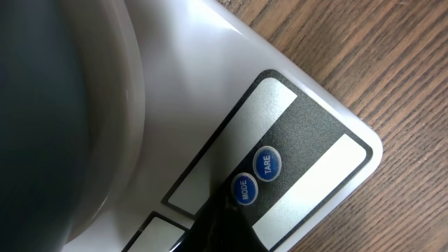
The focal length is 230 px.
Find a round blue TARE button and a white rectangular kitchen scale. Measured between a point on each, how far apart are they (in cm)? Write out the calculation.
Round blue TARE button: at (267, 158), depth ≈ 8.8 cm
White rectangular kitchen scale: at (236, 105), depth ≈ 8.1 cm
Difference across the image ≈ 2.3 cm
Depth difference = 8.8 - 8.1 = 0.7 cm
Straight-line distance = sqrt(difference across the image^2 + depth difference^2) = sqrt(2.3^2 + 0.7^2) = 2.4 cm
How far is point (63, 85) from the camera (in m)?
0.07
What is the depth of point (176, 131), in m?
0.09
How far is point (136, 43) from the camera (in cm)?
7.4
